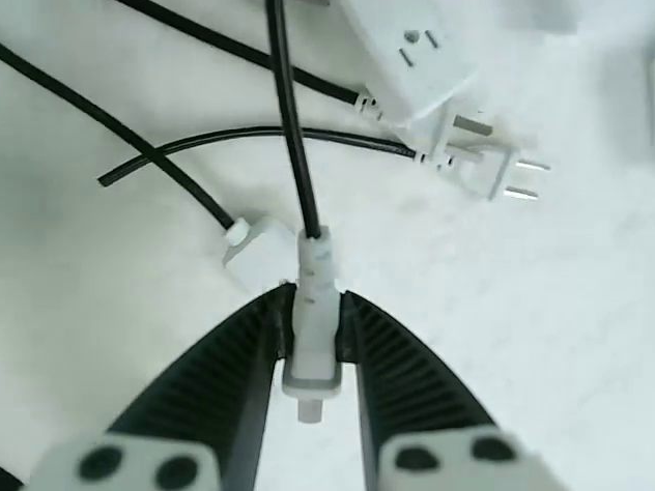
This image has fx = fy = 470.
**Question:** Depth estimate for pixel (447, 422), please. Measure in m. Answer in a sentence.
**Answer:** Pixel (447, 422) appears at a camera distance of 0.085 m.

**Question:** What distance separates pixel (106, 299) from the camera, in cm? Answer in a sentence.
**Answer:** The distance from the camera to pixel (106, 299) is 21.6 cm.

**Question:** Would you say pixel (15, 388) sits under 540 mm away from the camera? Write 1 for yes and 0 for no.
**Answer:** 1

